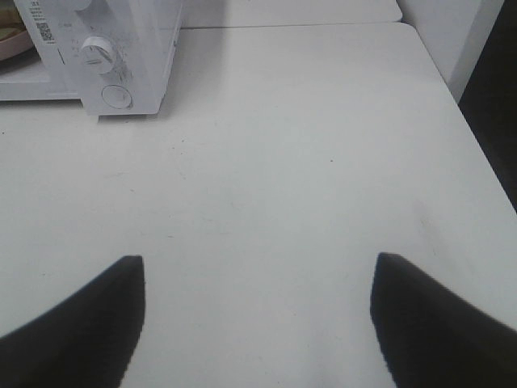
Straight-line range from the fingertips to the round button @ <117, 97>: 44.0 centimetres.
